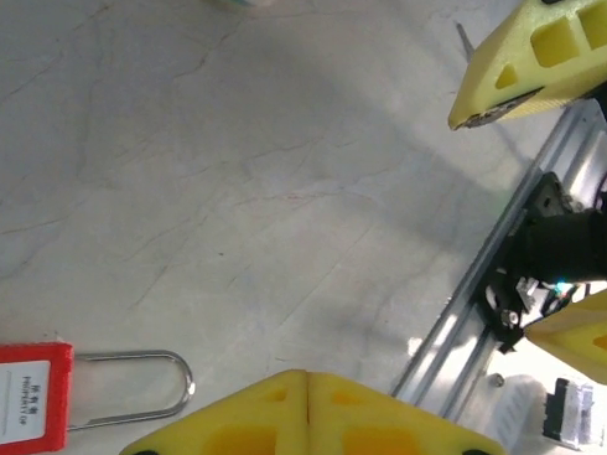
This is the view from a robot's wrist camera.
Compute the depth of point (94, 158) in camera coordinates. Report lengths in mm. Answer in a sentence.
Point (94, 158) lies at roughly 222 mm from the camera.
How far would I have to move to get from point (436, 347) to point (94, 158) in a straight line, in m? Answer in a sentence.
The 3D distance between point (436, 347) and point (94, 158) comes to 0.263 m.
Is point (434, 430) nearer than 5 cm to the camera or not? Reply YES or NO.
NO
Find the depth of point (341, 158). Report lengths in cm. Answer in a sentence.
The camera is separated from point (341, 158) by 32.1 cm.
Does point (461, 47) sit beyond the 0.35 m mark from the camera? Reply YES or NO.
YES
